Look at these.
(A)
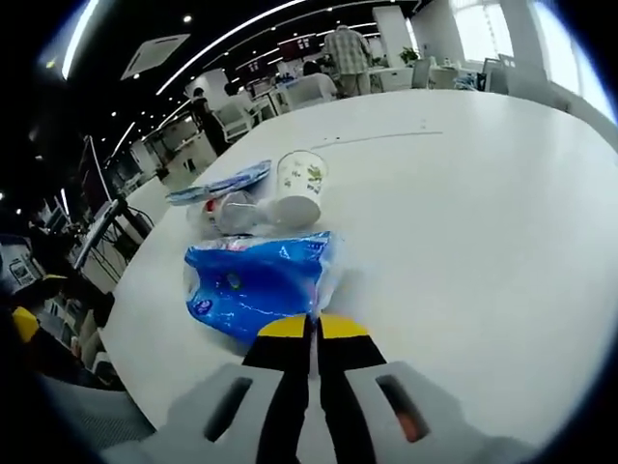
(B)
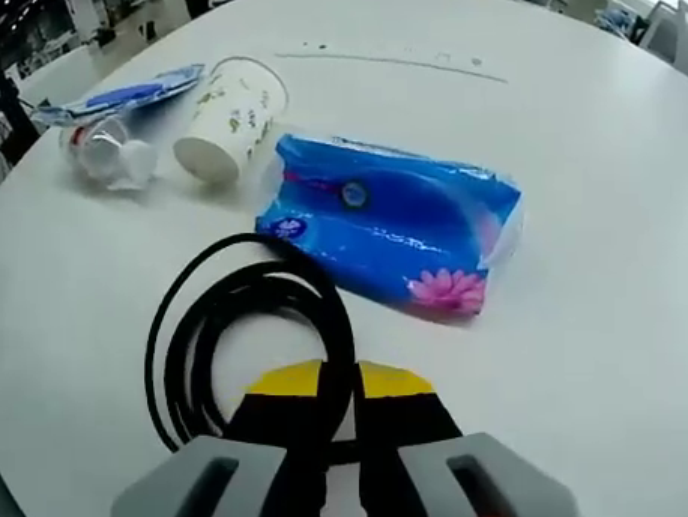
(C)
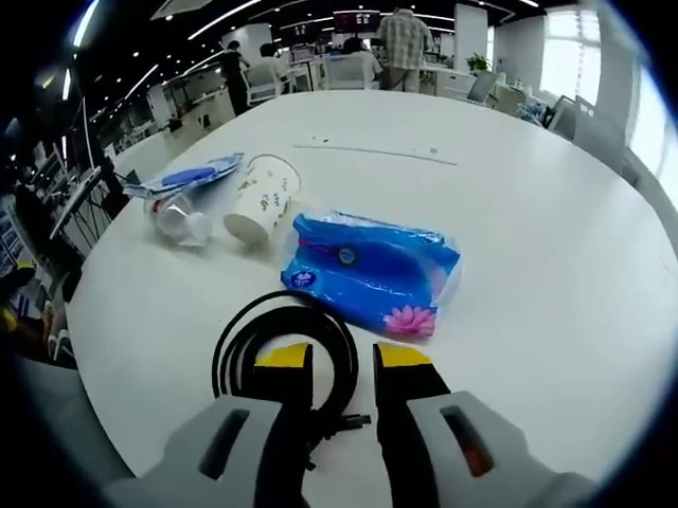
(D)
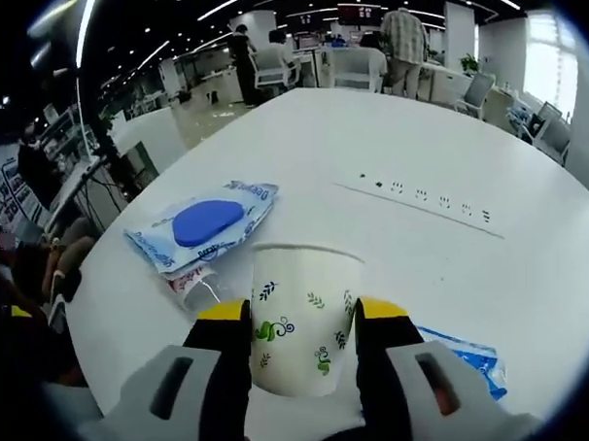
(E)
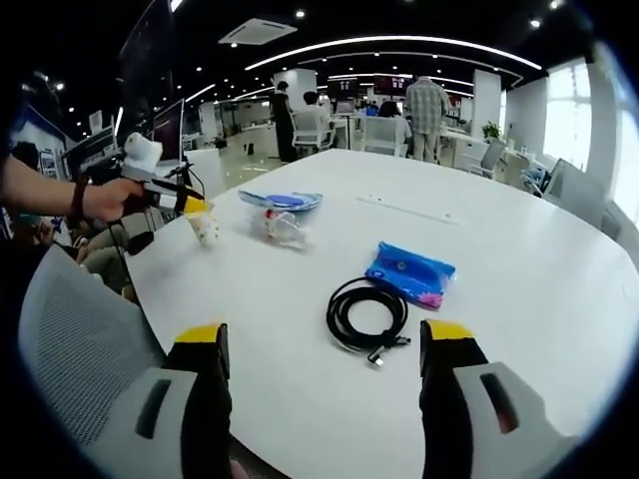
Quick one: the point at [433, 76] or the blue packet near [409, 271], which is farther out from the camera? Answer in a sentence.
The point at [433, 76] sits farther back.
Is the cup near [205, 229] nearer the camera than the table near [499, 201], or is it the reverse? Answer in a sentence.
The cup is in front.
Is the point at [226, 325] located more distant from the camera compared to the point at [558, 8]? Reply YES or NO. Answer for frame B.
NO
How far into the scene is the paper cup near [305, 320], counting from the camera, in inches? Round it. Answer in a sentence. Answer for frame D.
I'd say 3 inches.
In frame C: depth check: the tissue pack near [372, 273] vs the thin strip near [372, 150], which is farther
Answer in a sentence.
I think the thin strip.
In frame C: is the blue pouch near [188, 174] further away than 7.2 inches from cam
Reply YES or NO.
YES
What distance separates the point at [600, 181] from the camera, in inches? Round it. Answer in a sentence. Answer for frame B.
That's 7 inches.
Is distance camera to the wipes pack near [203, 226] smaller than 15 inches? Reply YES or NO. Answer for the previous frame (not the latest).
YES
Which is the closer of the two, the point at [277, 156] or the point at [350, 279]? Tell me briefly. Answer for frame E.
The point at [350, 279], by the look of it.
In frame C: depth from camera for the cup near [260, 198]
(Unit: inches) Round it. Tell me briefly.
About 8 inches.
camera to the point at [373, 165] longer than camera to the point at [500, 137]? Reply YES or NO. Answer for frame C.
NO
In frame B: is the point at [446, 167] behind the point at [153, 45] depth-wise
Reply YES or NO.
NO
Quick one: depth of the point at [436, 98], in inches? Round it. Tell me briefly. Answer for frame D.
About 67 inches from the camera.
